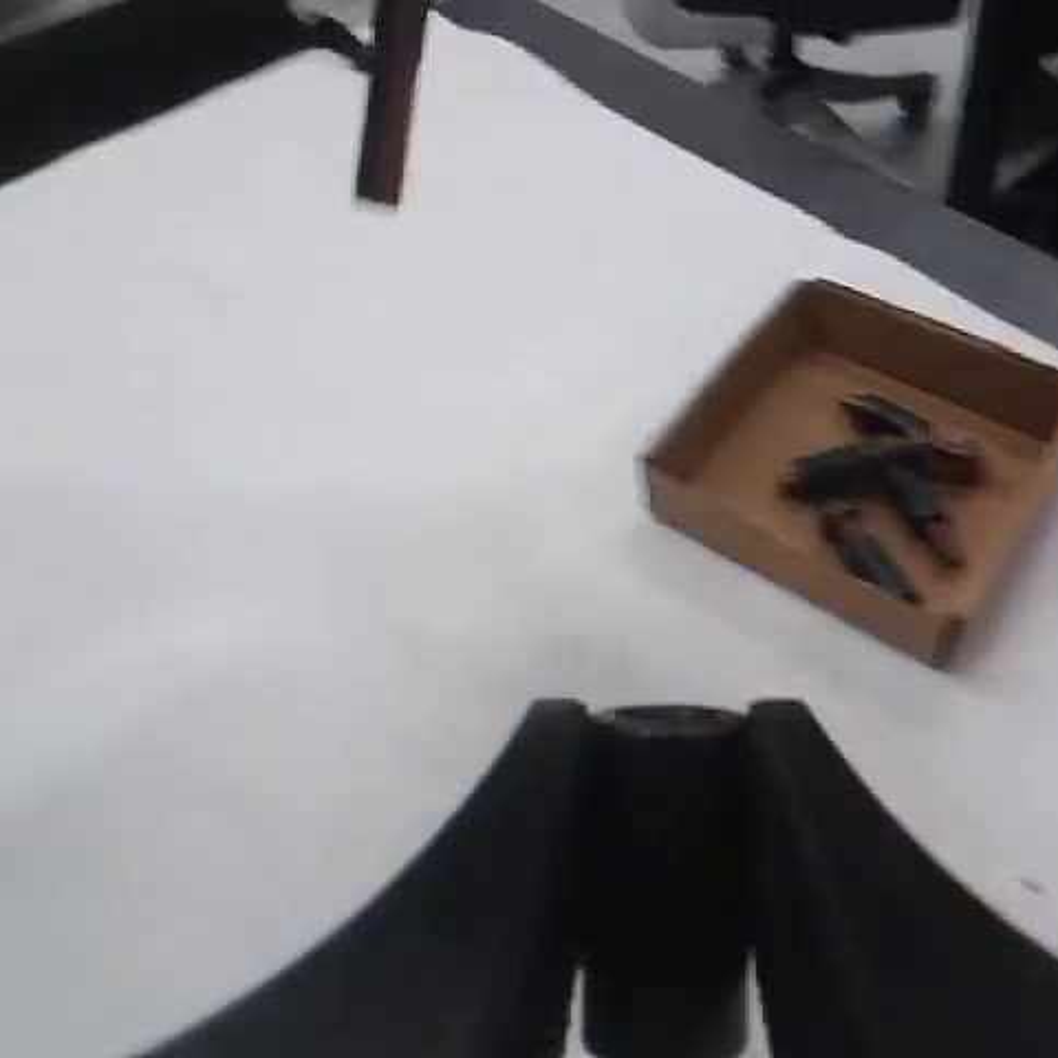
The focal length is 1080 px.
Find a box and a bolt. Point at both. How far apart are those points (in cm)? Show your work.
Box: pixel (735, 452), depth ≈ 53.4 cm
Bolt: pixel (386, 100), depth ≈ 25.4 cm
Difference across the image ≈ 12.5 cm
Depth difference = 53.4 - 25.4 = 28.0 cm
Total distance = √(difference across the image² + depth difference²) = √(12.5² + 28.0²) = 30.7 cm
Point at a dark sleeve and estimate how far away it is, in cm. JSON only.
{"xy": [664, 871], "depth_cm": 10.3}
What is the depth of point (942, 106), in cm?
201.3
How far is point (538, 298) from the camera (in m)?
0.61
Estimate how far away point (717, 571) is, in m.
0.49
